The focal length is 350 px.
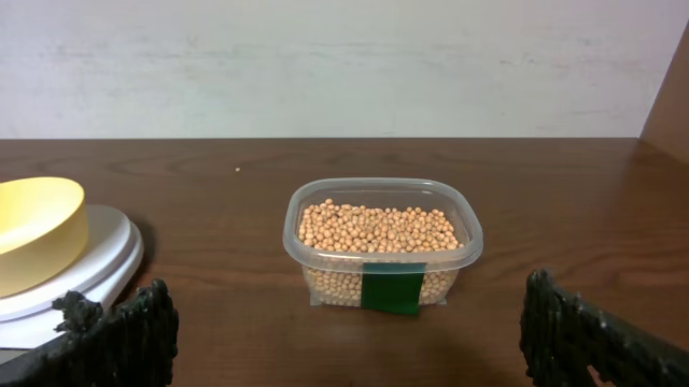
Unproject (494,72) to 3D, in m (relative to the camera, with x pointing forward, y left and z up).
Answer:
(0.573, -0.253, 0.197)

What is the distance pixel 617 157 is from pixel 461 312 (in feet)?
1.528

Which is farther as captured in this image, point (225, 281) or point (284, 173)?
point (284, 173)

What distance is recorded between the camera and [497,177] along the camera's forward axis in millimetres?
504

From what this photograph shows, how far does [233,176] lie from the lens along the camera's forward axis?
496 millimetres

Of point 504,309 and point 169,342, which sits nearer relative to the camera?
point 169,342

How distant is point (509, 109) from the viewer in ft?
1.986

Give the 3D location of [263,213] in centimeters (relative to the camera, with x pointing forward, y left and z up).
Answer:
(42.0, 9.3, -2.6)

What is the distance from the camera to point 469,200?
44.9 cm

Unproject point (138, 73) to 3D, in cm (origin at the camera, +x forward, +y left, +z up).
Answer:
(55.7, 32.6, 19.0)

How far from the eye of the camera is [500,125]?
2.034ft

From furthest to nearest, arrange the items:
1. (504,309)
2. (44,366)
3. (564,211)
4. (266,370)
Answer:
(564,211) → (504,309) → (266,370) → (44,366)

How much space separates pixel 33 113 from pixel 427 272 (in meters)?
0.698

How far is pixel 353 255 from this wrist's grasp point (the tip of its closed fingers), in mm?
159

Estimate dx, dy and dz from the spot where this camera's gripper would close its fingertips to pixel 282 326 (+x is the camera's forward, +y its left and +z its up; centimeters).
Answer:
(18.9, 4.7, -7.5)

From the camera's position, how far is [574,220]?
0.413 meters

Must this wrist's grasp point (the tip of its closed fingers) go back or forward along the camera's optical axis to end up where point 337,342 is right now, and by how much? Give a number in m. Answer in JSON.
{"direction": "forward", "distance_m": 0.176}

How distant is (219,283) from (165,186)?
21.9 centimetres

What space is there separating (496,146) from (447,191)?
326mm

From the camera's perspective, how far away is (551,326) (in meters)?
0.077

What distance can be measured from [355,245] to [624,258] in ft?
0.946

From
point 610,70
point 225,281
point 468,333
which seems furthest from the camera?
point 610,70

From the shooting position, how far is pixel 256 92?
57.8cm

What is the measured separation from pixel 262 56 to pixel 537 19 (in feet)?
1.418

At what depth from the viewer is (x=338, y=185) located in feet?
1.112

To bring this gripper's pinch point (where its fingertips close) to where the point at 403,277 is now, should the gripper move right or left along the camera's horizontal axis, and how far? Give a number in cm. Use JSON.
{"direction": "right", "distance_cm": 4.7}

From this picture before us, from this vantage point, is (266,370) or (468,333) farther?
(468,333)
